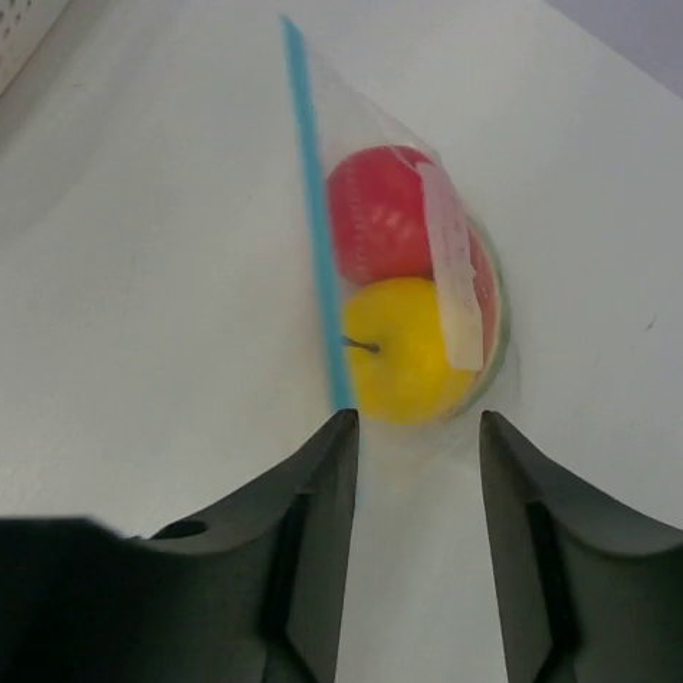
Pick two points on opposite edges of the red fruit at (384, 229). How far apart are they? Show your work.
Actual span ~ 7.2 cm
Endpoints: (377, 147), (388, 276)
Span in pixels = sqrt((388 - 377)**2 + (276 - 147)**2) = 129 px
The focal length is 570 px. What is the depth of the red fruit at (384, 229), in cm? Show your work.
Distance = focal length * actual span / span in pixels = 570 * 7.2 / 129 = 31.8 cm
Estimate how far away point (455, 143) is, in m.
0.42
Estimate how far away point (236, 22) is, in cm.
39.4
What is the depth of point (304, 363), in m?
0.34
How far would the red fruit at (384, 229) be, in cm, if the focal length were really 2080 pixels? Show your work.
Distance = focal length * actual span / span in pixels = 2080 * 7.2 / 129 = 116.1 cm
